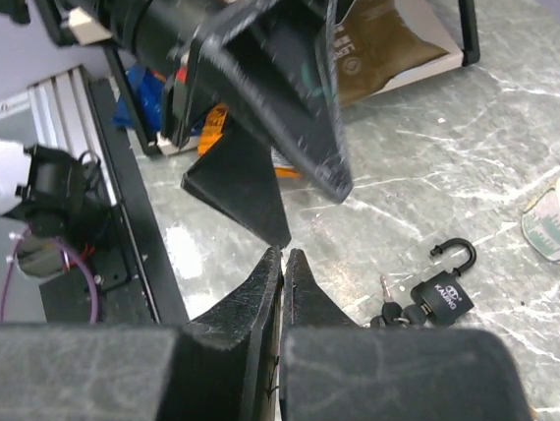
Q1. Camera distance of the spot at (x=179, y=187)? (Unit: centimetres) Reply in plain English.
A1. The distance between the lens and the spot at (x=179, y=187) is 56.3 cm.

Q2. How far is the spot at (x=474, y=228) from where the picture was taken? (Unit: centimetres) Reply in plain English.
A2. The camera's distance to the spot at (x=474, y=228) comes out to 48.8 cm.

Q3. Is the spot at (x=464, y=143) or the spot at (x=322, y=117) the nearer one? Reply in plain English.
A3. Comparing the spot at (x=464, y=143) with the spot at (x=322, y=117), the nearer to the camera is the spot at (x=322, y=117).

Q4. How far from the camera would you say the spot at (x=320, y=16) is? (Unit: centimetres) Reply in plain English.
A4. From where the picture was taken, the spot at (x=320, y=16) is about 17.7 cm away.

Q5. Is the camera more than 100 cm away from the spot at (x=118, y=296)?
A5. No.

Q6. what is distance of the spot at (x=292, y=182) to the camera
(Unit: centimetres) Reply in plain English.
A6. The image puts the spot at (x=292, y=182) at a depth of 54.4 cm.

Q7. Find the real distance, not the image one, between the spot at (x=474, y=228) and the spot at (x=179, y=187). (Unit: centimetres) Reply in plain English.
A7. Measured point to point, the spot at (x=474, y=228) and the spot at (x=179, y=187) are 40.7 cm apart.

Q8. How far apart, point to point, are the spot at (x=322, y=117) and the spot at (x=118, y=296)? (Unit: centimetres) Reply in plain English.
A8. As the crow flies, the spot at (x=322, y=117) to the spot at (x=118, y=296) is 43.2 cm.

